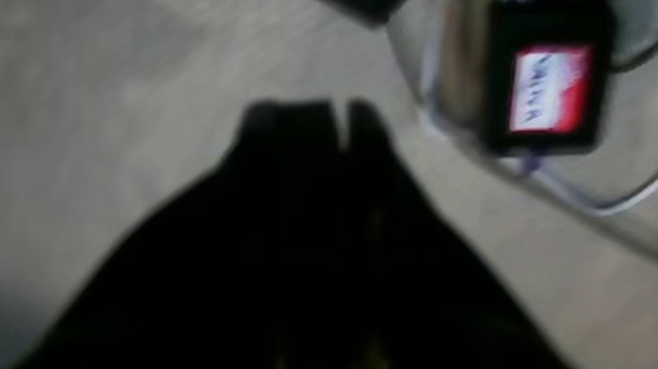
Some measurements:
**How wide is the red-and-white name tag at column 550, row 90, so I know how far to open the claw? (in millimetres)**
63 millimetres

